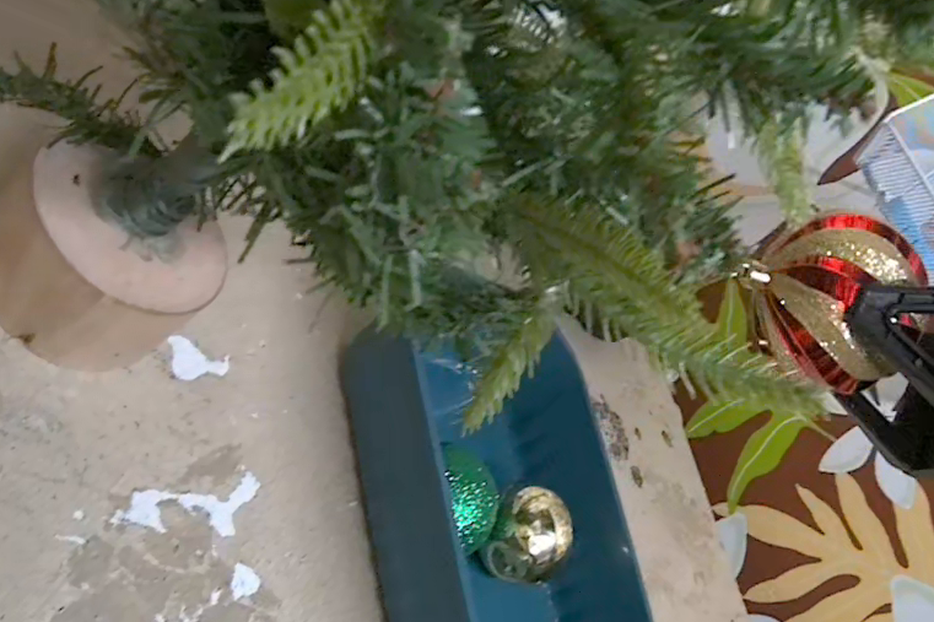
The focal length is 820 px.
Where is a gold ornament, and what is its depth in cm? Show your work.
Location: (527, 546)
Opposite edges: (512, 581), (552, 492)
Size in pixels = sqrt((552 - 512)^2 + (581 - 492)^2) = 98 px
True size: about 5.2 cm
Depth = focal length * true size / size in pixels = 820 * 5.2 / 98 = 43.5 cm
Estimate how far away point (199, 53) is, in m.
0.181
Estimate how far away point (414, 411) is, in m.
0.394
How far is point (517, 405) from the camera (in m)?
0.556
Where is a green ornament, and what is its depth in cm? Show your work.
Location: (470, 479)
Opposite edges: (465, 448), (483, 544)
Size in pixels = sqrt((483 - 465)^2 + (544 - 448)^2) = 98 px
True size: about 4.7 cm
Depth = focal length * true size / size in pixels = 820 * 4.7 / 98 = 39.3 cm
